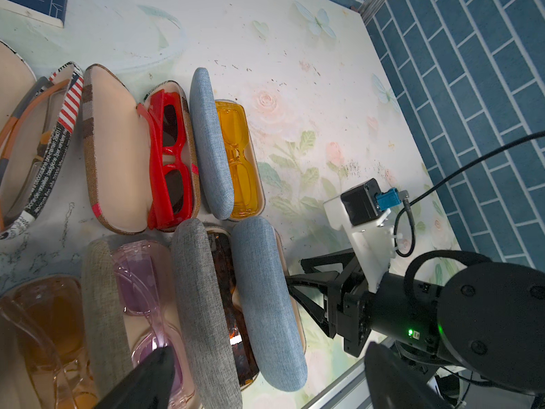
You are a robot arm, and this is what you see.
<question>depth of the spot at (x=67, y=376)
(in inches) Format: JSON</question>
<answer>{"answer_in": 6.0}</answer>
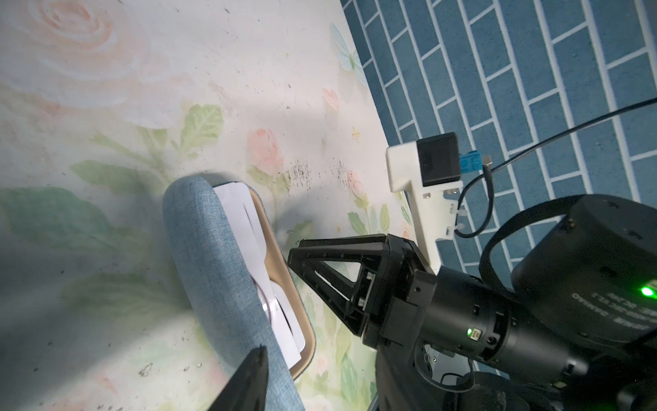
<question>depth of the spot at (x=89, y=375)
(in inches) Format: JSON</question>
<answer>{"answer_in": 5.0}</answer>
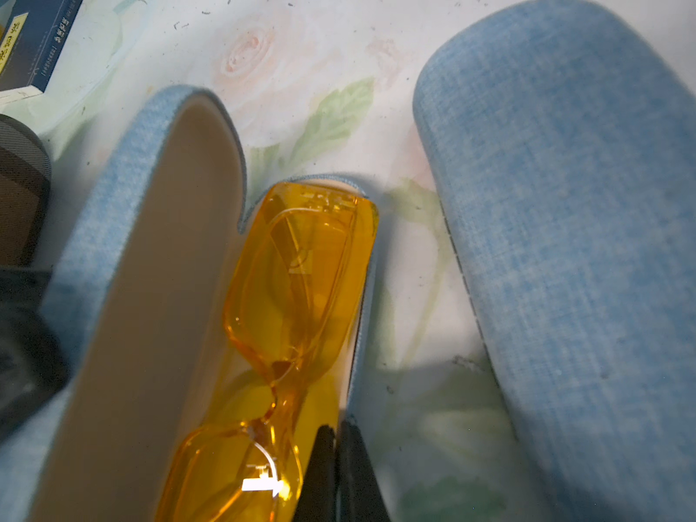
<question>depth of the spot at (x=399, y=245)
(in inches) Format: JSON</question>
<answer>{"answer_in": 4.9}</answer>
